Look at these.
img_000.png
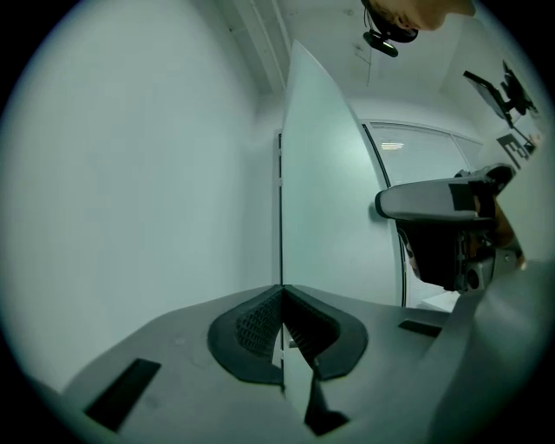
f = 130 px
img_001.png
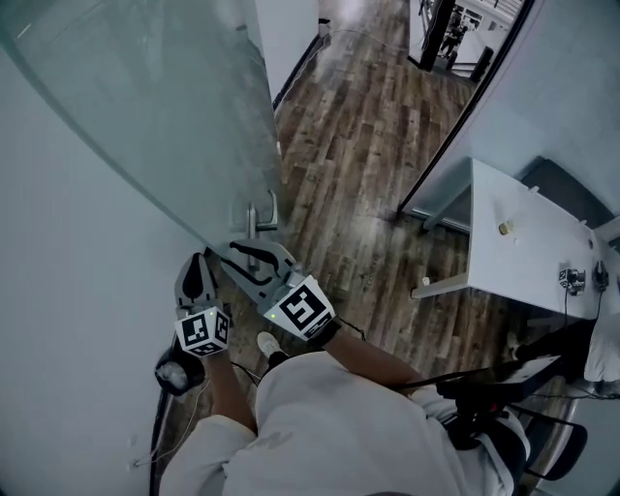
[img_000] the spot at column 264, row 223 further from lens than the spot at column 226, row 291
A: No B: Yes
B

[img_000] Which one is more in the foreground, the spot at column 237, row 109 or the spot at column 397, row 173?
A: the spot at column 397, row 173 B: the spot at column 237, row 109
A

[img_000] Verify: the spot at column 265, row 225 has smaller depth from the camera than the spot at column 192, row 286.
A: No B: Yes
A

